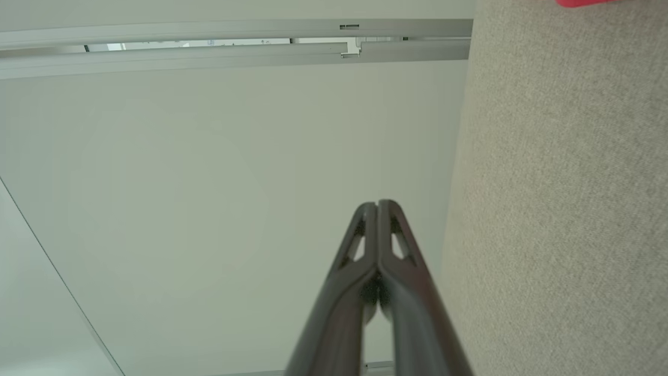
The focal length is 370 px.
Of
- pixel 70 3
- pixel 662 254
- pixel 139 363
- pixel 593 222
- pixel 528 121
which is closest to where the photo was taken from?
pixel 662 254

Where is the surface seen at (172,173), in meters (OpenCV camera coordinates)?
(-0.322, -0.028, 0.776)

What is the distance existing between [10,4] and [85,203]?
38.1cm

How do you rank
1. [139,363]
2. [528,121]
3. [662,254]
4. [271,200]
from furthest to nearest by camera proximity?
[139,363], [271,200], [528,121], [662,254]

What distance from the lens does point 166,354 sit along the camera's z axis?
108.2cm

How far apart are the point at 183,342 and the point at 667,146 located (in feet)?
3.803

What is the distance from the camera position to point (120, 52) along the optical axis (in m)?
0.652

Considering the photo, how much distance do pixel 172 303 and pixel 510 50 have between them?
0.976 m

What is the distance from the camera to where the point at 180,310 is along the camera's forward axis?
99.0 cm

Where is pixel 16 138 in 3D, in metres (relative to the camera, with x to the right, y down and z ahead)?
(-0.601, -0.094, 0.733)

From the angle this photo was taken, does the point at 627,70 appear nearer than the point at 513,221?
Yes

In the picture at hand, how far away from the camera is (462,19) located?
0.643 metres

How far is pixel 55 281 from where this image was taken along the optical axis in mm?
928

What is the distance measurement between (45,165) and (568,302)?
0.905 meters

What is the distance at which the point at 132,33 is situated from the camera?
0.638 m

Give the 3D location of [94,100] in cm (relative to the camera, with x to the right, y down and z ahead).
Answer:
(-43.0, -15.7, 69.6)

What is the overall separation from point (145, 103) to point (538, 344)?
2.349 ft

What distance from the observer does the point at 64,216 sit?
83.0 centimetres

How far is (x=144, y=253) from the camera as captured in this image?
88.3 cm

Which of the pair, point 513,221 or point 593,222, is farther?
point 513,221

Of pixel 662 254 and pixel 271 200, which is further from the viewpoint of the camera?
pixel 271 200

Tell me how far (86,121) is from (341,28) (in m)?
0.501

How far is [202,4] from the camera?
2.045ft
